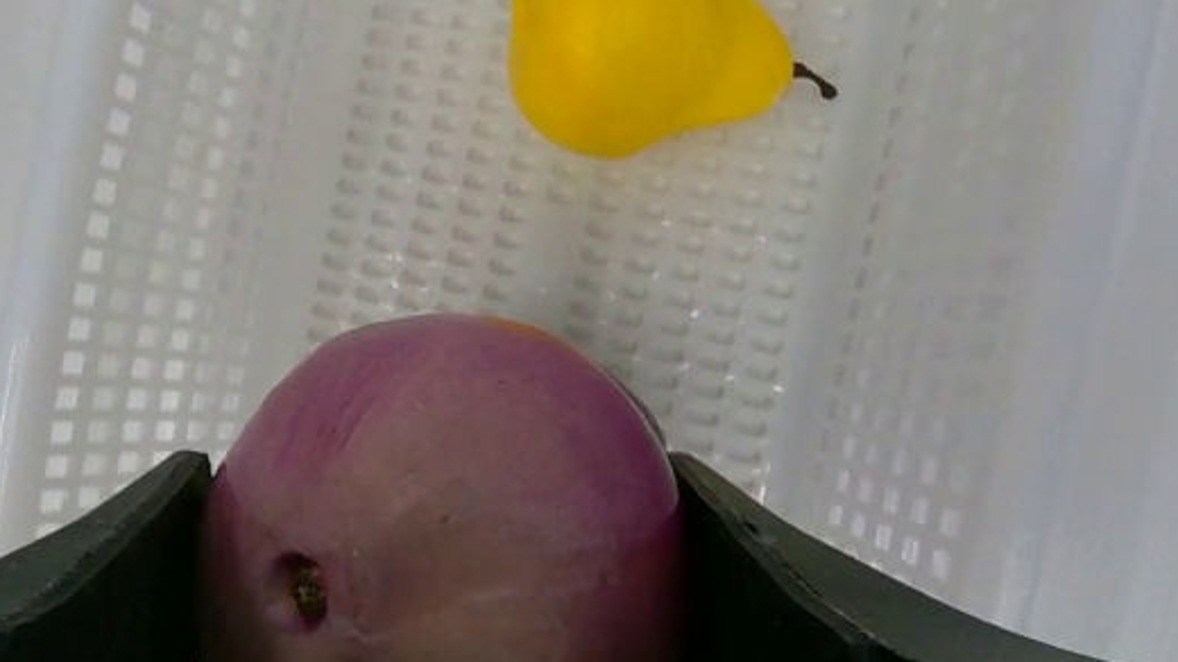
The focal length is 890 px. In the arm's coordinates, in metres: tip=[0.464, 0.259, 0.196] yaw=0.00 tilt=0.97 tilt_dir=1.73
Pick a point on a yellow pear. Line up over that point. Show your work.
Yellow pear: pixel (633, 26)
Where the gripper would land: (439, 470)
Error right in the picture ≈ 0.031 m
Error up in the picture ≈ 0.117 m
Picture right, in the arm's axes = (cos(yaw), sin(yaw)) = (cos(0.00), sin(0.00)) = (1.000, 0.000)
Picture up, in the arm's axes = (-sin(yaw), cos(yaw)) = (0.000, 1.000)
Move = error right × picture right + error up × picture up = 0.031 × (1.000, 0.000) + 0.117 × (0.000, 1.000) = (0.031, 0.117) m
New position = tip + move = (0.464, 0.259) + (0.031, 0.117) = (0.495, 0.376) m
Length of the move = √(0.031² + 0.117²) = 0.121 m
Lined up to begin with (within 0.02 m)? 0.121 ≥ 0.02, so no
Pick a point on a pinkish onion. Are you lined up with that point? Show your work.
Pinkish onion: pixel (440, 592)
Where the gripper would land: (439, 470)
Error right in the picture ≈ 0.012 m
Error up in the picture ≈ -0.011 m
Picture right, in the arm's axes = (cos(yaw), sin(yaw)) = (cos(0.00), sin(0.00)) = (1.000, 0.000)
Picture up, in the arm's axes = (-sin(yaw), cos(yaw)) = (0.000, 1.000)
Move = error right × picture right + error up × picture up = 0.012 × (1.000, 0.000) + (-0.011) × (0.000, 1.000) = (0.012, -0.011) m
New position = tip + move = (0.464, 0.259) + (0.012, -0.011) = (0.476, 0.248) m
Length of the move = √(0.012² + (-0.011)²) = 0.016 m
Lined up (within 0.02 m)? 0.016 < 0.02, so yes
